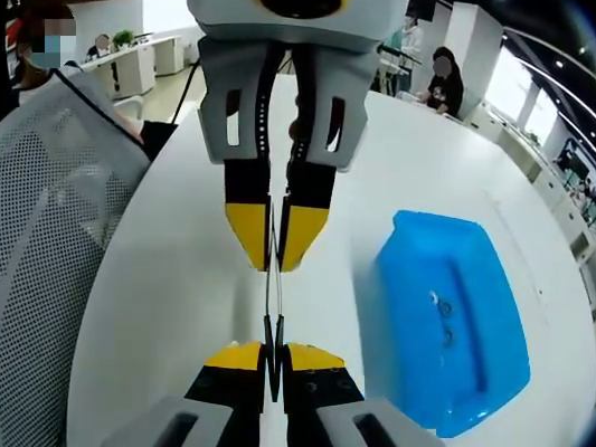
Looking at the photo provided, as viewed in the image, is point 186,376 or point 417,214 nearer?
point 186,376

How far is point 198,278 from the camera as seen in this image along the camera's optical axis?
16.4 centimetres

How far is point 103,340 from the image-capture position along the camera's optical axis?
4.39 inches

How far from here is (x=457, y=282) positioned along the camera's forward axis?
20.1 centimetres

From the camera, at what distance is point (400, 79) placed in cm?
187.2

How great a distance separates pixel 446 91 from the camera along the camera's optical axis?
1.546 metres

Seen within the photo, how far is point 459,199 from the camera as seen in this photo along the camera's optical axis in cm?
31.3

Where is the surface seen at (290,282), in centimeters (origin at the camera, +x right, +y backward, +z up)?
(-0.6, -17.8, -4.5)

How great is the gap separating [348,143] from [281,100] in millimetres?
395

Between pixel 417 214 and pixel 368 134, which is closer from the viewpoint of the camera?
pixel 417 214

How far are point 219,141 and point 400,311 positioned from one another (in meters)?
0.163

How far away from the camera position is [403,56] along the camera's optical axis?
4.347ft

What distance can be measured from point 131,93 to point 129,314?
3.598 metres

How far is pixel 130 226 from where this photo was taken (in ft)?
0.597

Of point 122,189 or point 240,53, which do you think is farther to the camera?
point 122,189

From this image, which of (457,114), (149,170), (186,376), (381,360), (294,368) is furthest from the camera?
(457,114)

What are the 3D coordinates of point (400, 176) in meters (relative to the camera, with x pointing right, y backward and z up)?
(0.148, -0.313, 0.069)

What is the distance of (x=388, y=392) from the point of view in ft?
0.421

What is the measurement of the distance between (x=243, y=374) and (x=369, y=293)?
5.33 inches

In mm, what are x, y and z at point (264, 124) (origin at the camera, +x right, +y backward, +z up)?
(-15, -107, 48)

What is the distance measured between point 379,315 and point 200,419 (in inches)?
6.19

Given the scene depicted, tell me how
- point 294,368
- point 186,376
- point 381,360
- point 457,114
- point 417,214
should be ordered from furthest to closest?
point 457,114
point 417,214
point 381,360
point 186,376
point 294,368

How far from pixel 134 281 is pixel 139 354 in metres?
0.060
